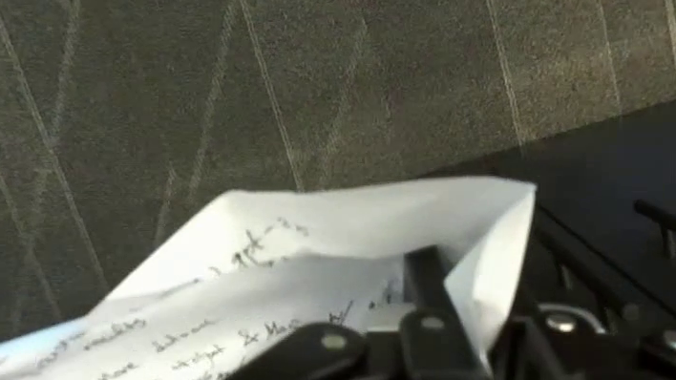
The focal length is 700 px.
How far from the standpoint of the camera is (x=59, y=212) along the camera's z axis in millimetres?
944

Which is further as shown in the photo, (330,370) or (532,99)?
(532,99)

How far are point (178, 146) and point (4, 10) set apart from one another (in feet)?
0.880

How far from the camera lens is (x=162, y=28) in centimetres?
87.9

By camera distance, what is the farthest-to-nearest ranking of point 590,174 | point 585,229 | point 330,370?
1. point 590,174
2. point 585,229
3. point 330,370

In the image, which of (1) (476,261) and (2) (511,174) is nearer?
(1) (476,261)

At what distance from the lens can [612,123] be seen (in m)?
0.901

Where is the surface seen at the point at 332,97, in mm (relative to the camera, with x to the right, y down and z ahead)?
(-7, -119, 908)

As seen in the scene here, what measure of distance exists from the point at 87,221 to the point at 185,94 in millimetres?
224

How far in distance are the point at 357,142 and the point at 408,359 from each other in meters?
0.818

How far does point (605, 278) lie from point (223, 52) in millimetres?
575

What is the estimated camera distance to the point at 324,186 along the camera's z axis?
94.1 centimetres

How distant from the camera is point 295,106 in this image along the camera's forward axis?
911 millimetres

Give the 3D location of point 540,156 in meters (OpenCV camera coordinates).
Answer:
(0.240, -0.040, 0.831)

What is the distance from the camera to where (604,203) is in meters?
0.619

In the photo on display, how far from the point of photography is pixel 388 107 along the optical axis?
0.914 meters

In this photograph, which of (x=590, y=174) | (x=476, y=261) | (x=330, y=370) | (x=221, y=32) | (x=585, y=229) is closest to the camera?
(x=330, y=370)

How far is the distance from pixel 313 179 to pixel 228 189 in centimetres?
11.5

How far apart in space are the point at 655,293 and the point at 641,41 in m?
0.553

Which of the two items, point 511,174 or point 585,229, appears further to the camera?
point 511,174

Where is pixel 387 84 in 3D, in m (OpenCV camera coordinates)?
(0.063, -0.136, 0.906)

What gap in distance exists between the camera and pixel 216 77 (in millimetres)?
898

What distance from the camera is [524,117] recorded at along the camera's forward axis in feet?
3.023
